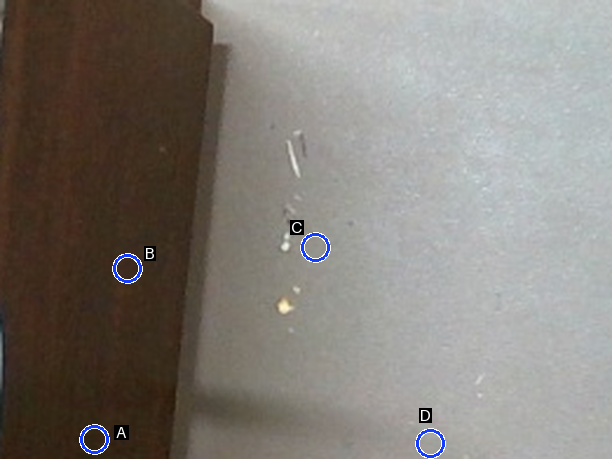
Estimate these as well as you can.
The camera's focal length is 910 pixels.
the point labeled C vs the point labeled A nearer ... the point labeled A
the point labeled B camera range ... 23 centimeters
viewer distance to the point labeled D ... 26 centimeters
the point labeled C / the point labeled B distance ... 6 centimeters
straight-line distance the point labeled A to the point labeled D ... 10 centimeters
